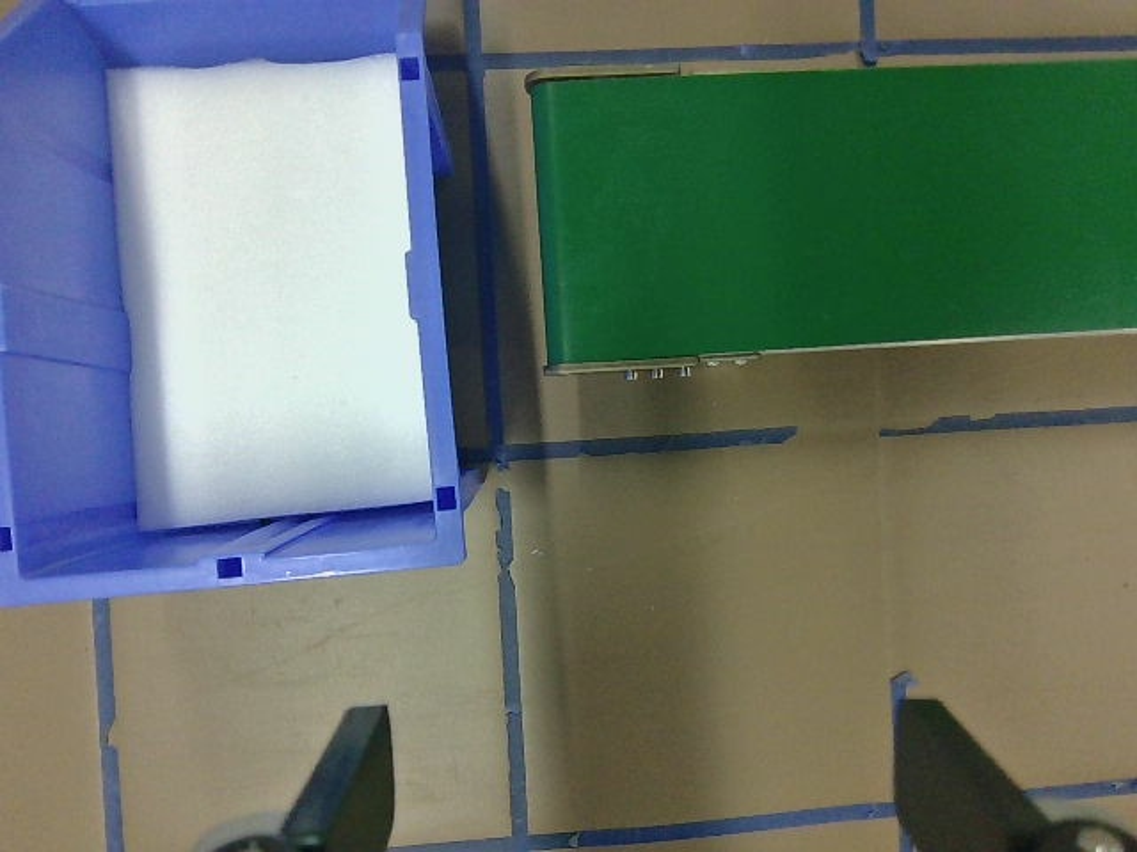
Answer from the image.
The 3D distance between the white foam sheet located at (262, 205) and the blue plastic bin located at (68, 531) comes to 19.5cm.
